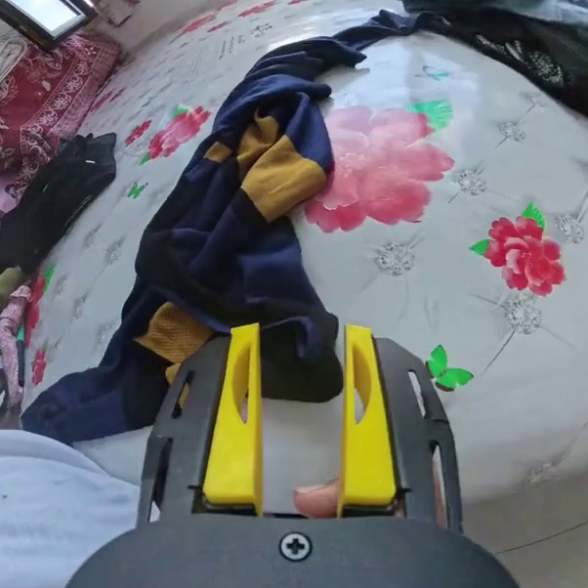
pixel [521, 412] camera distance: 6.5 inches
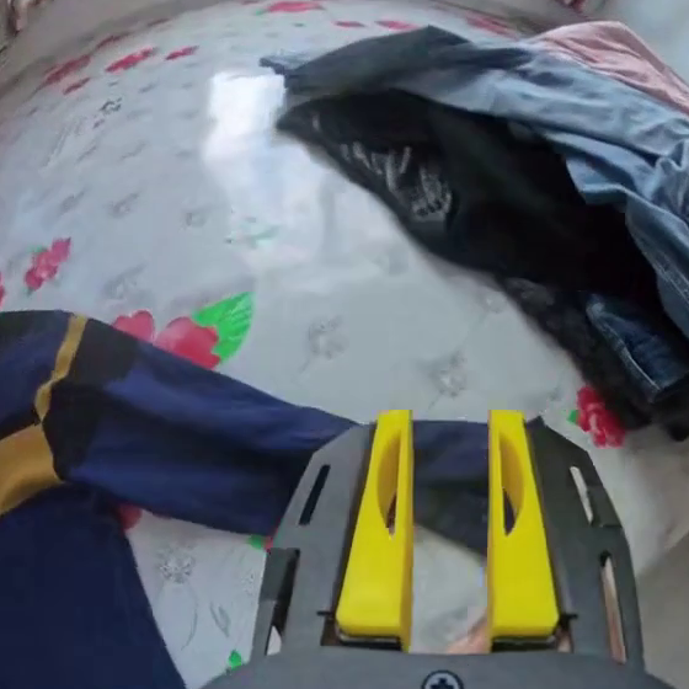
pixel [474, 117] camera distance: 14.8 inches
